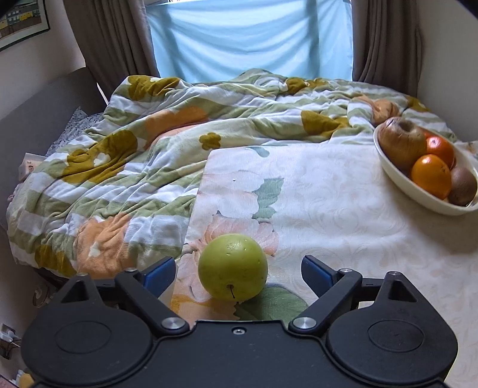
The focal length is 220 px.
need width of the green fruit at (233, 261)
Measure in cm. 5.2
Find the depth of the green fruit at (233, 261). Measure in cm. 15.1
